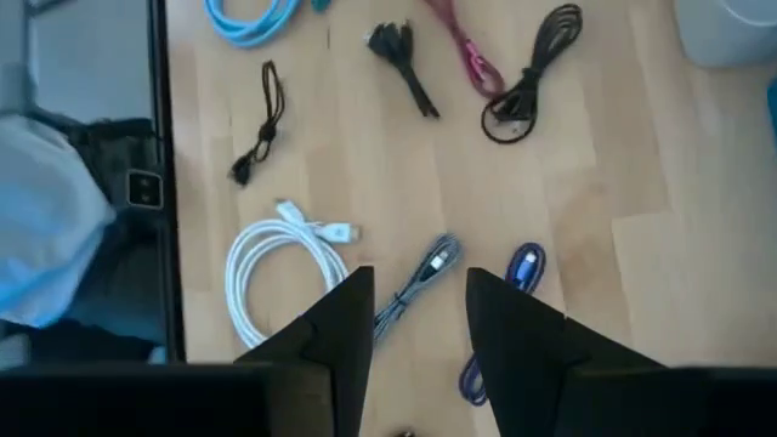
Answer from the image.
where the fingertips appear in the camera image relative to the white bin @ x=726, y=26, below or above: below
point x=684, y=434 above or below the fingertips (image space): below
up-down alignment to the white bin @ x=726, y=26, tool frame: up: 8 cm
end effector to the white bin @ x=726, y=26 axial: 20 cm
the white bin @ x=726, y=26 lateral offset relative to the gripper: right: 22 cm
